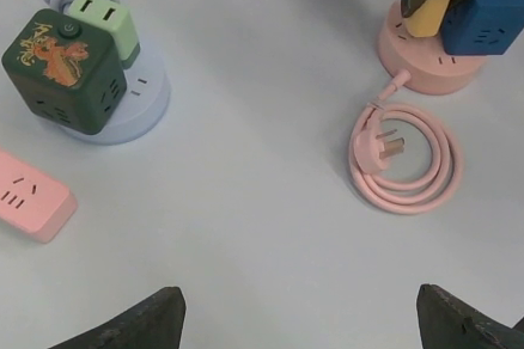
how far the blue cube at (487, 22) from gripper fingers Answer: roughly 35 centimetres
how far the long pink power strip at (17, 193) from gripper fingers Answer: roughly 28 centimetres
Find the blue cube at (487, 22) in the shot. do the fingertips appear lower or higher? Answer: lower
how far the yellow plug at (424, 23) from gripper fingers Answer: roughly 33 centimetres
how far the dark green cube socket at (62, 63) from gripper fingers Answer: roughly 26 centimetres
